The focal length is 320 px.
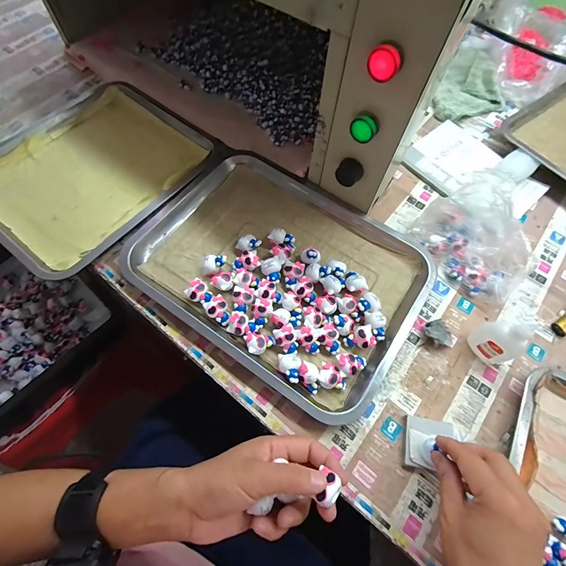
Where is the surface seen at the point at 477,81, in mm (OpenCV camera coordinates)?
(345, -357, 564)

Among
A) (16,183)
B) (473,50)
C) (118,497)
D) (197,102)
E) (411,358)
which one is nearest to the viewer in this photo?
(118,497)

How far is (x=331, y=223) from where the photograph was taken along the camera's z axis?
17.84 inches

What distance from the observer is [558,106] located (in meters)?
0.568

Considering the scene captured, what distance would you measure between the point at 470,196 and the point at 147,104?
0.513 m

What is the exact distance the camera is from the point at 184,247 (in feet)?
1.396

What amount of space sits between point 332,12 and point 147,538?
0.467 meters

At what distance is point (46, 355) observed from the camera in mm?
582

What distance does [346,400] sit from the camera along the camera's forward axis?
0.353 meters

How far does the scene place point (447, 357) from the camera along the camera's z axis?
38.6 centimetres

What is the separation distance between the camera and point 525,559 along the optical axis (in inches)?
8.73

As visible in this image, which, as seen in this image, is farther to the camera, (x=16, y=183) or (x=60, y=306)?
(x=60, y=306)

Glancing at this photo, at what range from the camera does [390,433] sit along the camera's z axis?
346 mm

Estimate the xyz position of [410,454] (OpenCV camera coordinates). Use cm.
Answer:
(13.2, 17.8, 33.0)

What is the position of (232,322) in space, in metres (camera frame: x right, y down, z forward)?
(-0.058, 0.046, 0.369)

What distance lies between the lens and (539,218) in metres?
0.477

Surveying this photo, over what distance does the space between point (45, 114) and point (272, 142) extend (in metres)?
0.386

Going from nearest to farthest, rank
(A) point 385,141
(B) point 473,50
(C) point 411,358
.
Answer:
(A) point 385,141, (C) point 411,358, (B) point 473,50

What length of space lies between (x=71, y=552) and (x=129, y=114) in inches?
22.33

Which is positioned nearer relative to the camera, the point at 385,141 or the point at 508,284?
the point at 385,141

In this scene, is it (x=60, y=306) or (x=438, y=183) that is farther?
(x=60, y=306)

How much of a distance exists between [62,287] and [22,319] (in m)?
0.087

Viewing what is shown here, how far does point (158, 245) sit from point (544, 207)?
57.0 centimetres
